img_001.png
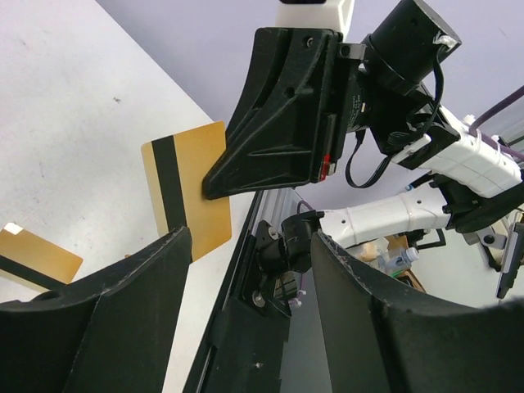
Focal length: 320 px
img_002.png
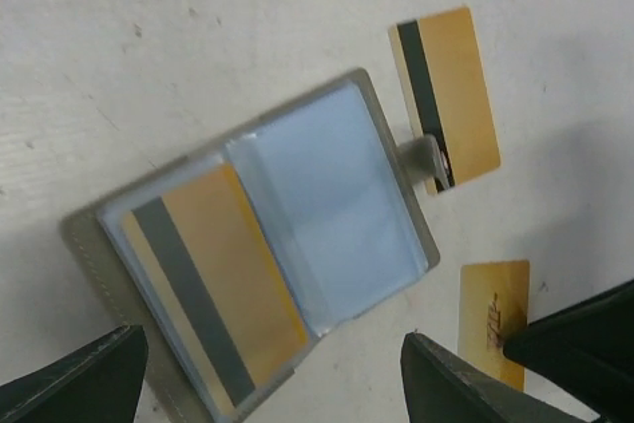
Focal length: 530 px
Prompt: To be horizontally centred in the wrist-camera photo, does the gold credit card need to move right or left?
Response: left

